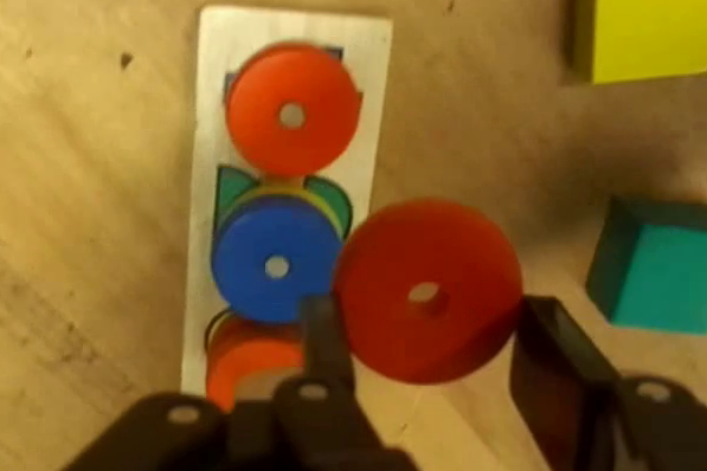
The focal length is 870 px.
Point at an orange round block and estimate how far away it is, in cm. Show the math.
Position in the image: (385, 263)
Edges: (408, 200), (453, 380)
Span in pixels = sqrt((453 - 408)**2 + (380 - 200)**2) = 186 px
Actual span ~ 3.6 cm
Depth = focal length * actual span / span in pixels = 870 * 3.6 / 186 = 16.8 cm
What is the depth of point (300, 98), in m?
0.234
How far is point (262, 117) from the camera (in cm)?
23.6
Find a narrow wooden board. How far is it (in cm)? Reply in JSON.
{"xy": [225, 28], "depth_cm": 24.2}
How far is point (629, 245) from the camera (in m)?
0.254
